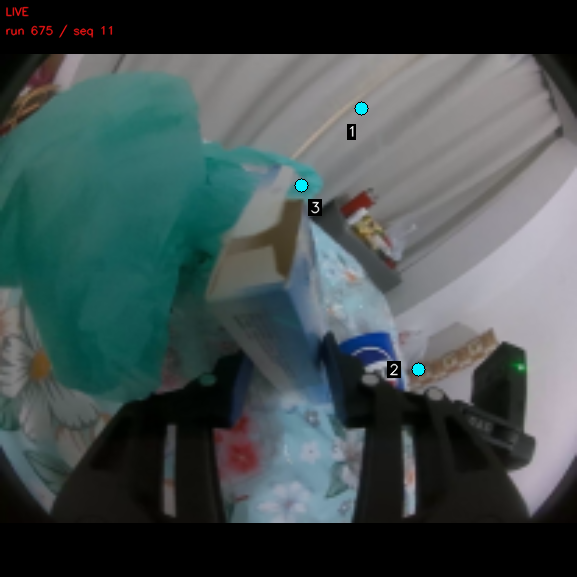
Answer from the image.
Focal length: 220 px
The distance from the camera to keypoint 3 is 16.5 centimeters.
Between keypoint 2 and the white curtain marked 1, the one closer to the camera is the white curtain marked 1.
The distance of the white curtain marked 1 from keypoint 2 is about 156.3 centimeters.
